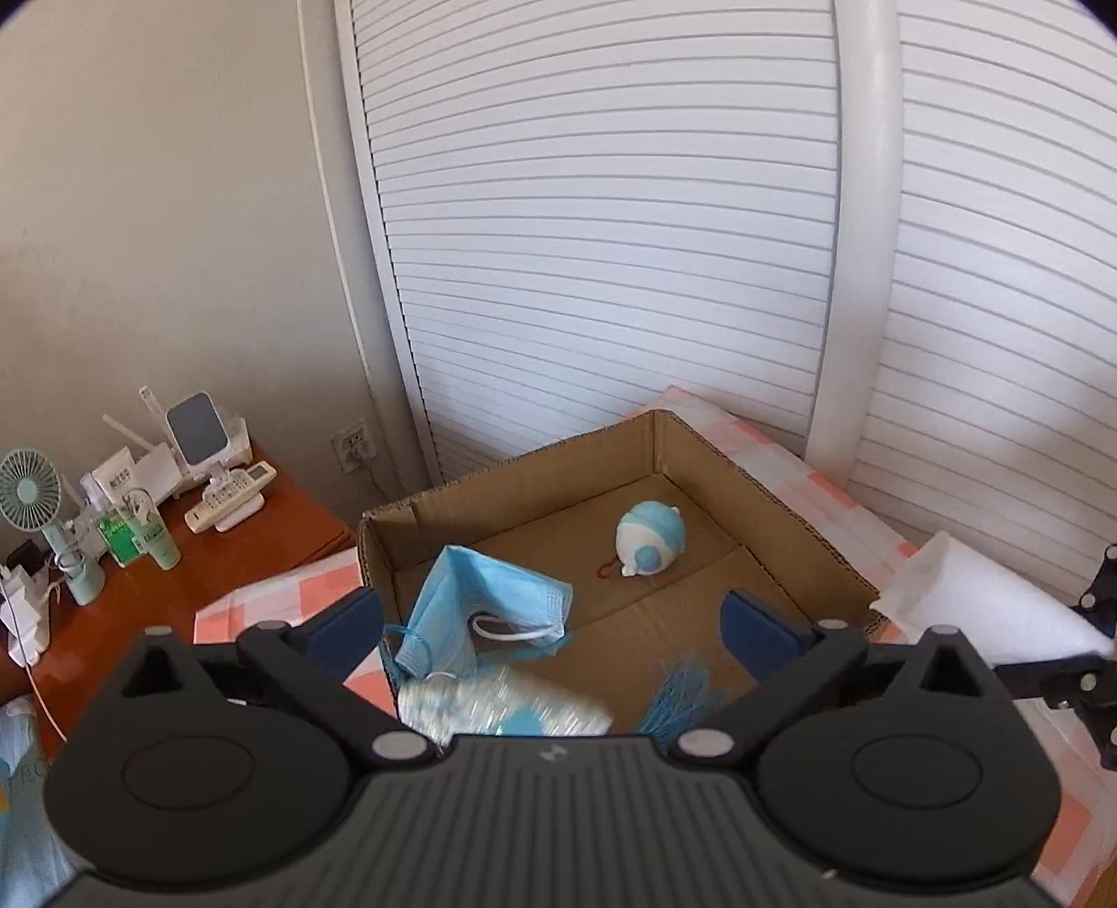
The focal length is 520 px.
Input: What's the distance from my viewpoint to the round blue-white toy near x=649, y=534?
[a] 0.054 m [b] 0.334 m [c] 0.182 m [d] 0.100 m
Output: [b] 0.334 m
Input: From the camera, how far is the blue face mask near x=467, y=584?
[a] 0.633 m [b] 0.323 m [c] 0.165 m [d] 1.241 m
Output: [b] 0.323 m
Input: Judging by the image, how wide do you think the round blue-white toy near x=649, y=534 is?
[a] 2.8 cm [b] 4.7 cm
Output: [b] 4.7 cm
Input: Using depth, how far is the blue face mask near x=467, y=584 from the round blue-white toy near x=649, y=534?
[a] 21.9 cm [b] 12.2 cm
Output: [b] 12.2 cm
